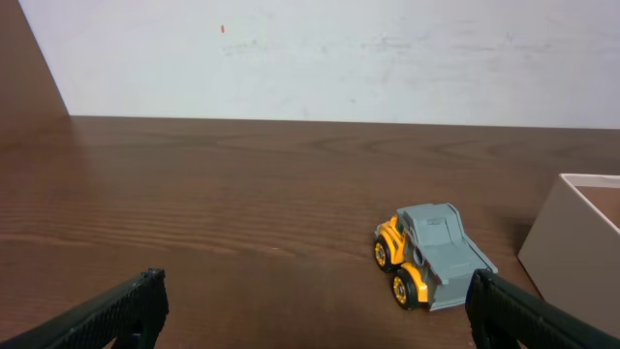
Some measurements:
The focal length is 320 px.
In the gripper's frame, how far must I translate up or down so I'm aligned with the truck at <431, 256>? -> Down 91 mm.
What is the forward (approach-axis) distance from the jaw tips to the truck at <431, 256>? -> 120 mm.
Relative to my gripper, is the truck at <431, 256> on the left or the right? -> Right.
